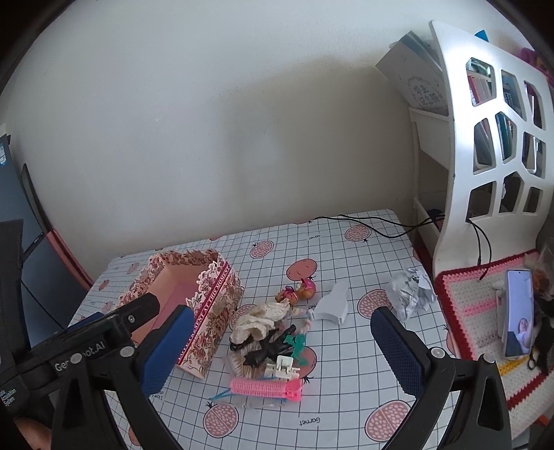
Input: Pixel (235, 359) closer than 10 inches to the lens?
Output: nope
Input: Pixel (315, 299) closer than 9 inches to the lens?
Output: nope
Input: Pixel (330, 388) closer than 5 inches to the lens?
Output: nope
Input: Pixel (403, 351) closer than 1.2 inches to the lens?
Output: nope
